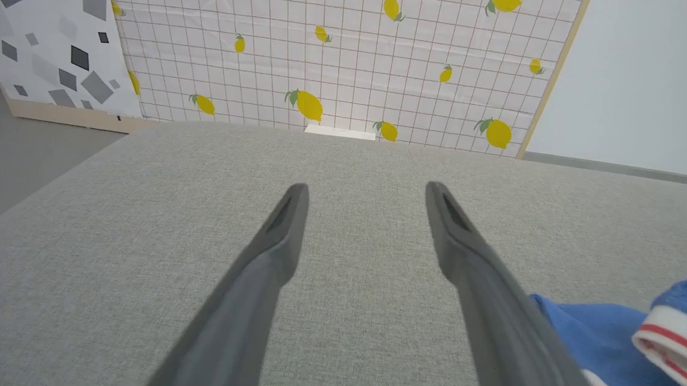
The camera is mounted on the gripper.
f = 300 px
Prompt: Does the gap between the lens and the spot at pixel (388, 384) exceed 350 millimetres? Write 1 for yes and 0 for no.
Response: 0

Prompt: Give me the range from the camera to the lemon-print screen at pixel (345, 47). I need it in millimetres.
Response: The depth of the lemon-print screen at pixel (345, 47) is 795 millimetres.

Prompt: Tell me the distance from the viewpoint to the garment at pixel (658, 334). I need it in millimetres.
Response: The garment at pixel (658, 334) lies at roughly 136 millimetres from the camera.

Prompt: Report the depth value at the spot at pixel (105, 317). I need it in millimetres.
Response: Along the camera's viewing axis, the spot at pixel (105, 317) is 191 millimetres out.

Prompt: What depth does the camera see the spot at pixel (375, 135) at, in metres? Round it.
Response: The range from the camera to the spot at pixel (375, 135) is 0.94 metres.

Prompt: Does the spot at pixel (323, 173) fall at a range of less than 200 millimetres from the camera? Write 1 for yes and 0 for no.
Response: 0

